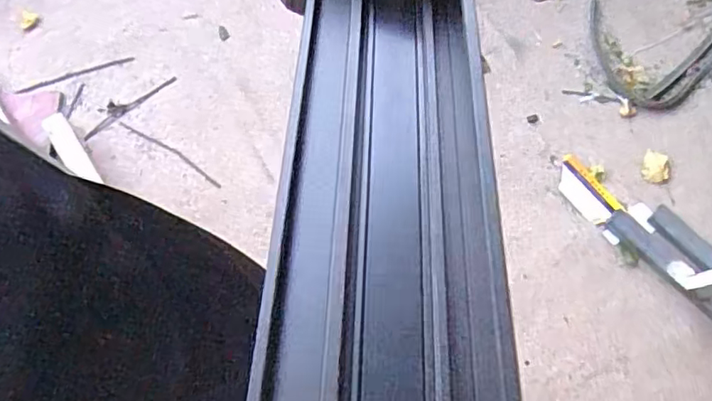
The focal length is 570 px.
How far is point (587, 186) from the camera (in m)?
1.52
